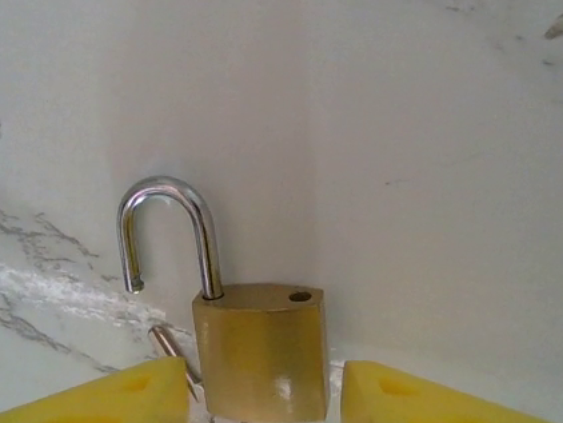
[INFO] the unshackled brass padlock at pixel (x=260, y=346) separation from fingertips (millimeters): 7
